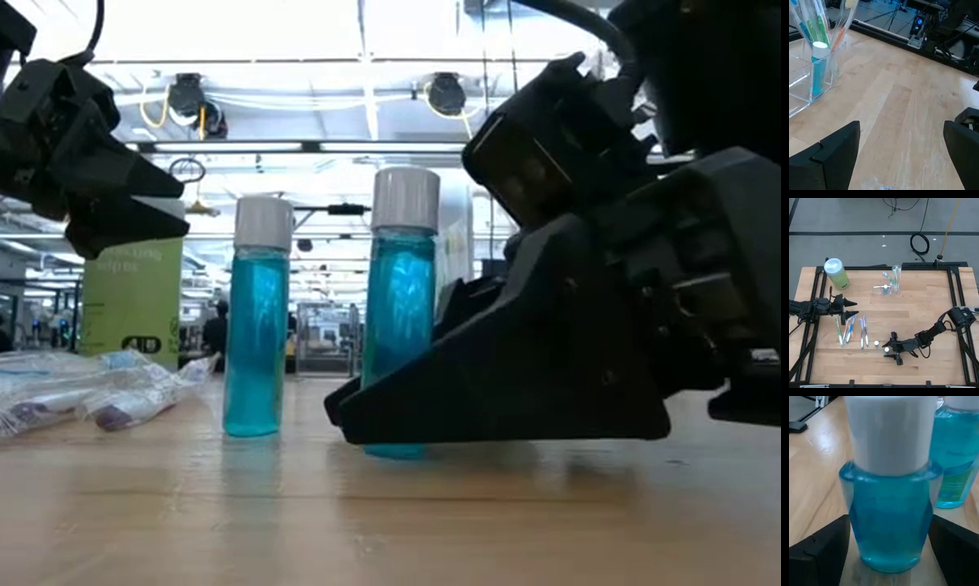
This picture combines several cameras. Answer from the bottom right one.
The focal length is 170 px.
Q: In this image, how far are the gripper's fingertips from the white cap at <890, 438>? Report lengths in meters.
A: I estimate 0.067 m.
